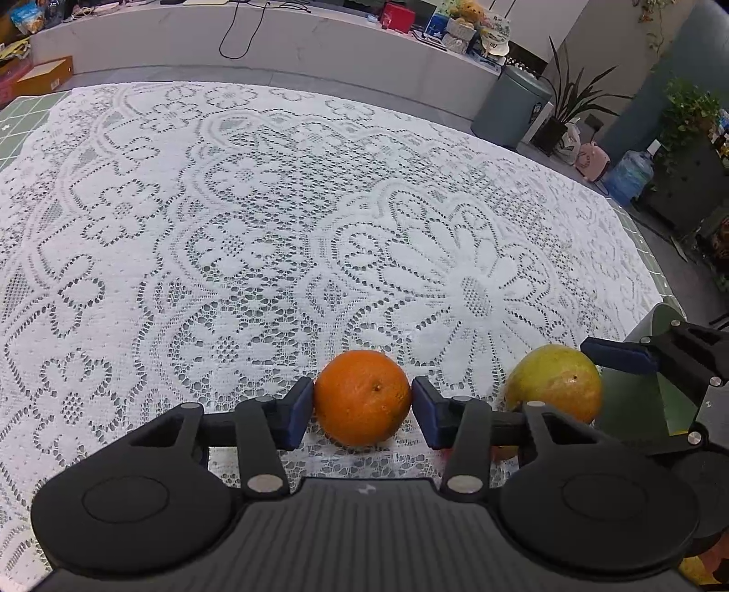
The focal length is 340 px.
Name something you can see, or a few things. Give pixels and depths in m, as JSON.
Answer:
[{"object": "orange", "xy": [362, 397], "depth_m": 0.137}, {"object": "grey bin", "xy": [510, 107], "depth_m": 1.245}]

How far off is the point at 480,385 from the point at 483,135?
5.154ft

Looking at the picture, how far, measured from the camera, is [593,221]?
0.430m

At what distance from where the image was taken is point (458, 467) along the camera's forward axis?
0.067 metres

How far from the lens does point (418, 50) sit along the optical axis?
118.8cm

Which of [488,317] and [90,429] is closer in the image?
[90,429]

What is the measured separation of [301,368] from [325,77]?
5.010 feet

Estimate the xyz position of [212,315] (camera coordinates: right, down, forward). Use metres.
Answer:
(-0.087, 0.006, 0.179)

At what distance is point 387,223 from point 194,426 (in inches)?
8.49

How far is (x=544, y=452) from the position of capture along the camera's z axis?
6.6 cm

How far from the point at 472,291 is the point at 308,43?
1.440 metres

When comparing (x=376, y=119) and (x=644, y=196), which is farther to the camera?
(x=644, y=196)

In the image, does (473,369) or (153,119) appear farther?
(153,119)

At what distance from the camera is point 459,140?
15.70 inches

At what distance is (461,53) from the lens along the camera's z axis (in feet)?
4.222

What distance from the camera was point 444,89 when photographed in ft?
4.480

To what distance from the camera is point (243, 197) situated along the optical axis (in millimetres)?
231

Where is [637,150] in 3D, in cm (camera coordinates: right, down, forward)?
(209.5, -119.1, 178.5)
